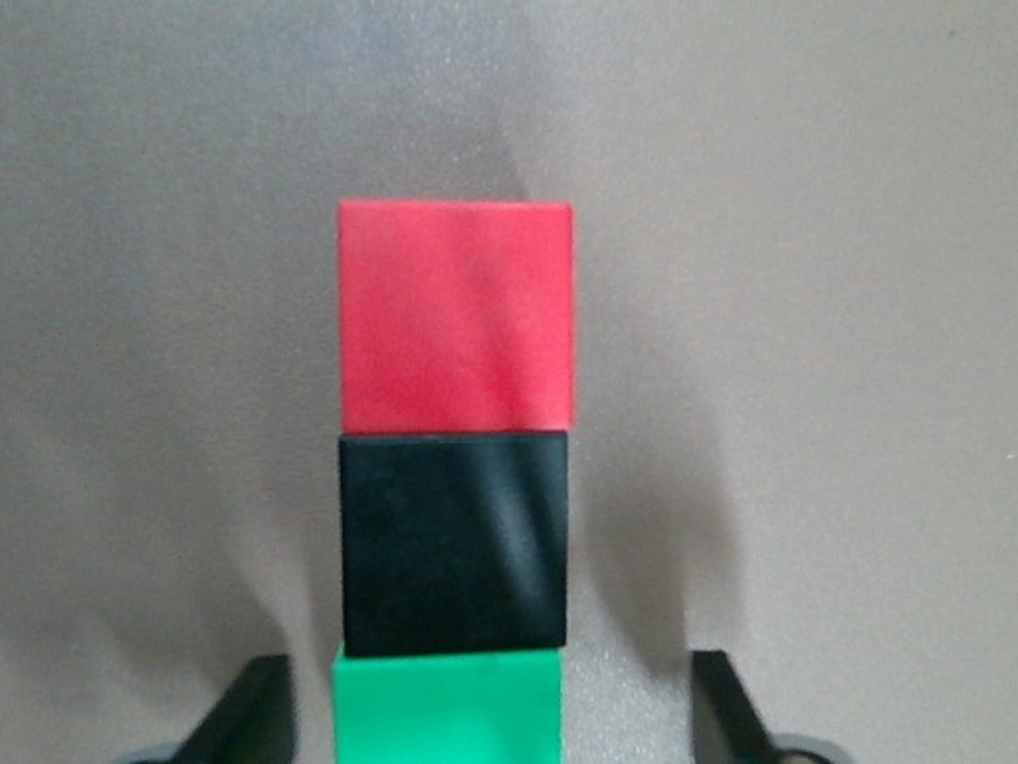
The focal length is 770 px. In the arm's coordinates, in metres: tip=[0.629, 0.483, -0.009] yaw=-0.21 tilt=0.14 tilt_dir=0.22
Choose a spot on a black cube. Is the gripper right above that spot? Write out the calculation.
Black cube: at (454, 541)
Going straight down, the gripper lands at: (491, 673)
Gap right in the picture ≈ -0.008 m
Gap up in the picture ≈ 0.042 m
Picture right, in the arm's axes = (cos(yaw), sin(yaw)) = (cos(-0.21), sin(-0.21)) = (0.978, -0.208)
Picture up, in the arm's axes = (-sin(yaw), cos(yaw)) = (0.208, 0.978)
Move = gap right · picture right + gap up · picture up = -0.008 · (0.978, -0.208) + 0.042 · (0.208, 0.978) = (0.001, 0.043) m
Target = tip + move = (0.629, 0.483) + (0.001, 0.043) = (0.630, 0.526) m
Length of the move = √(0.001² + 0.043²) = 0.043 m
Lined up (within 0.02 m)? 0.043 ≥ 0.02, so no
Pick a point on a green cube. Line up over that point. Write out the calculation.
Green cube: at (448, 755)
Going straight down, the gripper lands at: (491, 673)
Gap right in the picture ≈ -0.010 m
Gap up in the picture ≈ 0.009 m (measured parallel to the ground, though from here the point appears below the landing spot)
Picture right, in the arm's axes = (cos(yaw), sin(yaw)) = (cos(-0.21), sin(-0.21)) = (0.978, -0.208)
Picture up, in the arm's axes = (-sin(yaw), cos(yaw)) = (0.208, 0.978)
Move = gap right · picture right + gap up · picture up = -0.010 · (0.978, -0.208) + 0.009 · (0.208, 0.978) = (-0.008, 0.011) m
Target = tip + move = (0.629, 0.483) + (-0.008, 0.011) = (0.621, 0.494) m
Length of the move = √((-0.008)² + 0.011²) = 0.014 m
Lined up before moving (within 0.02 m)? 0.014 < 0.02, so yes
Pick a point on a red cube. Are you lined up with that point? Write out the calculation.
Red cube: at (454, 313)
Going straight down, the gripper lands at: (491, 673)
Gap right in the picture ≈ -0.008 m
Gap up in the picture ≈ 0.074 m
Picture right, in the arm's axes = (cos(yaw), sin(yaw)) = (cos(-0.21), sin(-0.21)) = (0.978, -0.208)
Picture up, in the arm's axes = (-sin(yaw), cos(yaw)) = (0.208, 0.978)
Move = gap right · picture right + gap up · picture up = -0.008 · (0.978, -0.208) + 0.074 · (0.208, 0.978) = (0.008, 0.074) m
Target = tip + move = (0.629, 0.483) + (0.008, 0.074) = (0.637, 0.557) m
Length of the move = √(0.008² + 0.074²) = 0.074 m
Lined up (within 0.02 m)? 0.074 ≥ 0.02, so no
